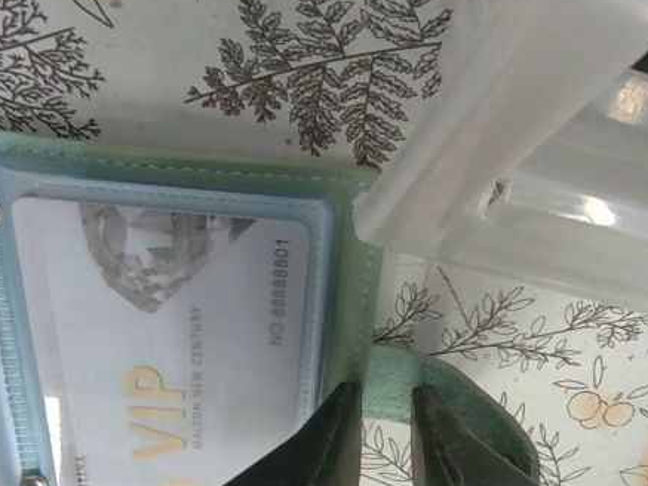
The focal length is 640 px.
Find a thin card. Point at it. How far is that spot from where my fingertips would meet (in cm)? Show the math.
Where the fingertips would meet: pixel (385, 397), depth ≈ 14.9 cm
Thin card: pixel (162, 288), depth ≈ 12.7 cm
Forward = object depth - fingertip depth = 12.7 - 14.9 = -2.2 cm
Right of the fingertips ≈ -4.4 cm
Down from the fingertips ≈ -2.4 cm
Total distance = √(forward² + right² + down²) = √((-2.2)² + (-4.4)² + (-2.4)²) = 5.5 cm
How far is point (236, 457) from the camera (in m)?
0.15
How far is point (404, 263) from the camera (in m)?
0.14
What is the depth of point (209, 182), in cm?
12.2
